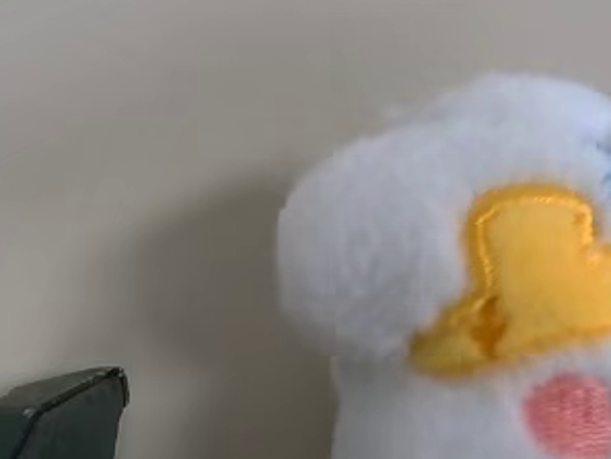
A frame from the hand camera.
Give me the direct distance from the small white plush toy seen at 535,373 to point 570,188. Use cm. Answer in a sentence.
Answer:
Point 570,188 lies at a distance from the small white plush toy seen at 535,373 of about 2.0 centimeters.
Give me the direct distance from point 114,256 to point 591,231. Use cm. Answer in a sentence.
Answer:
Point 591,231 lies at a distance from point 114,256 of about 6.3 centimeters.
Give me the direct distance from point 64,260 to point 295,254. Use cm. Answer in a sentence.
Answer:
Point 295,254 lies at a distance from point 64,260 of about 4.0 centimeters.
